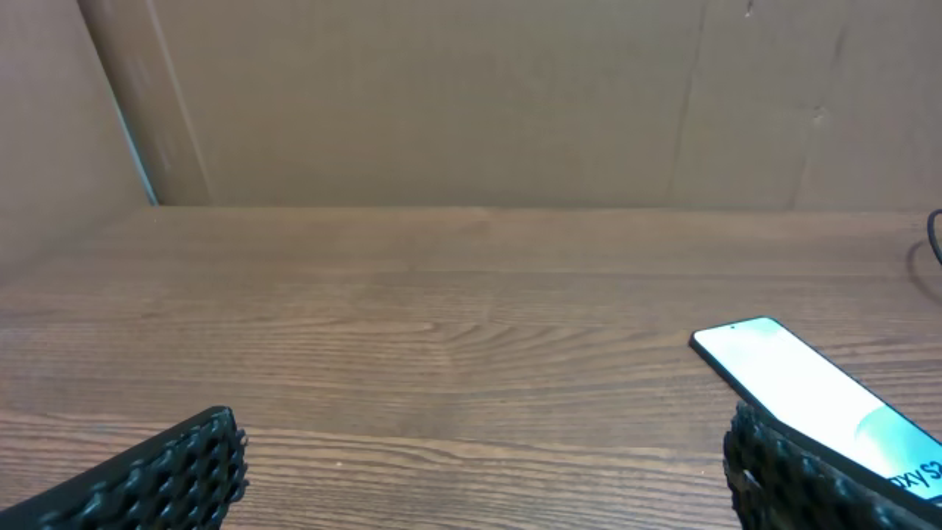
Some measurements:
Please find the distance between the phone at pixel (780, 374) and the gripper's fingertips. No need to be exact.
=> 32 cm
